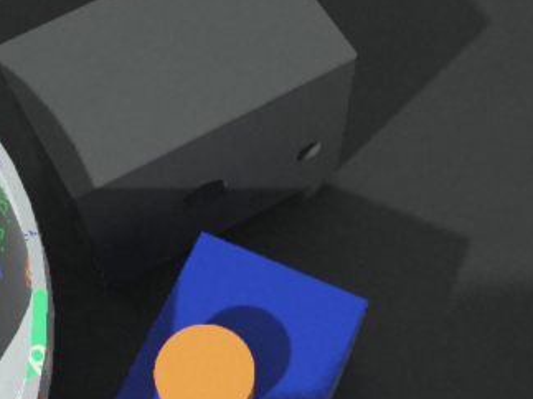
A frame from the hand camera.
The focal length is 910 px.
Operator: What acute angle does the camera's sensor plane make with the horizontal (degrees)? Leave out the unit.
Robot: 26
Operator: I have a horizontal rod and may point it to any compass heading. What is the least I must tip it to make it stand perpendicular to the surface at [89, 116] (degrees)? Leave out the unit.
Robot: 90
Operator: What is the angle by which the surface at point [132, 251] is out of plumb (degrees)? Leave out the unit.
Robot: 0
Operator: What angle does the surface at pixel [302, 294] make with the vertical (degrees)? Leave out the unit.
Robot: 90
